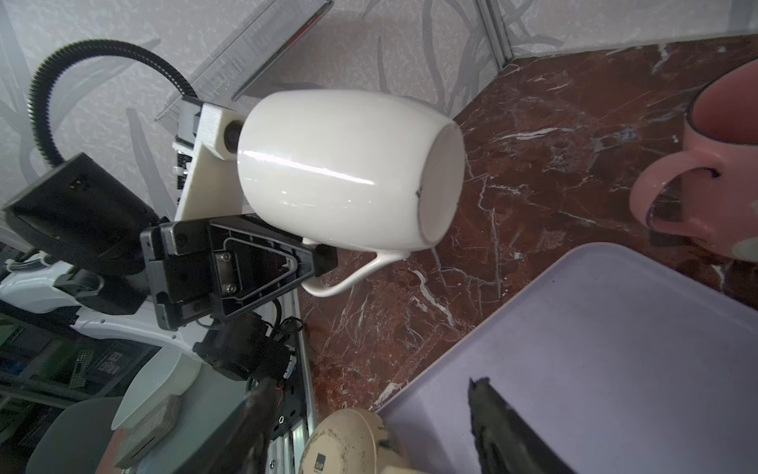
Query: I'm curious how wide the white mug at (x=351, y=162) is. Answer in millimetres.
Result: 104 mm.
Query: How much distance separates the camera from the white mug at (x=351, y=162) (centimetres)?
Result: 11.1 cm.
